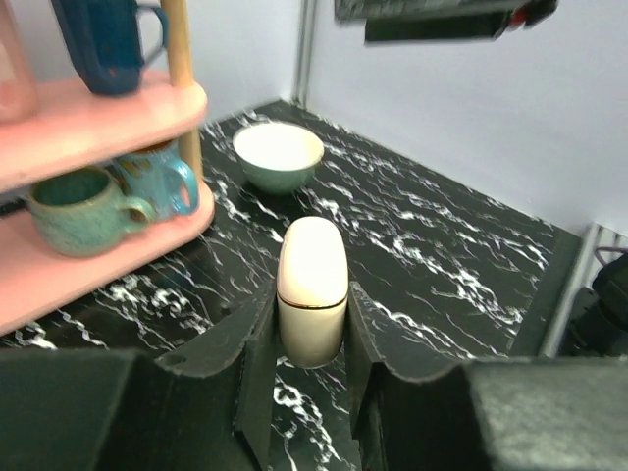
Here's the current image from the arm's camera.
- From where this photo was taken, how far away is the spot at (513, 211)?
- It's about 0.735 m away.
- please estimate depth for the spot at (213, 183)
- Looks like 0.683 m.
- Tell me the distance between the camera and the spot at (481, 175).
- 0.815 m from the camera.
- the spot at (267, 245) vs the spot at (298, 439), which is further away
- The spot at (267, 245), it's more distant.
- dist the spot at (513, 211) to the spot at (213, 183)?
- My estimate is 0.570 m.
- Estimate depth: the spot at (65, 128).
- The camera is 0.401 m from the spot at (65, 128).
